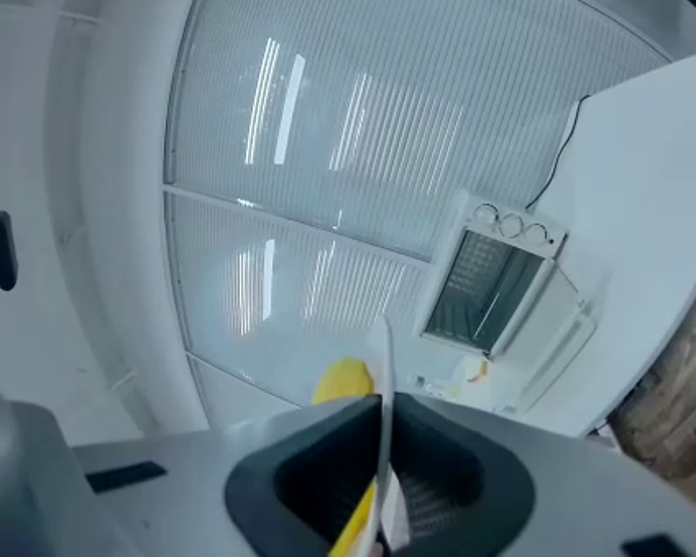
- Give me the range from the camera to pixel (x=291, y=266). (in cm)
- Approx. 101.5 cm
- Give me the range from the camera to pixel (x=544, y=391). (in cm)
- Approx. 36.5 cm
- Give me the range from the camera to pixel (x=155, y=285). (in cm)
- Approx. 134.5 cm
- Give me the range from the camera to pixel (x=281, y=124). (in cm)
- Approx. 79.7 cm
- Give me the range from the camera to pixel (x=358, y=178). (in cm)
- Approx. 79.8 cm
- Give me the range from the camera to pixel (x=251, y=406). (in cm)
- Approx. 156.9 cm
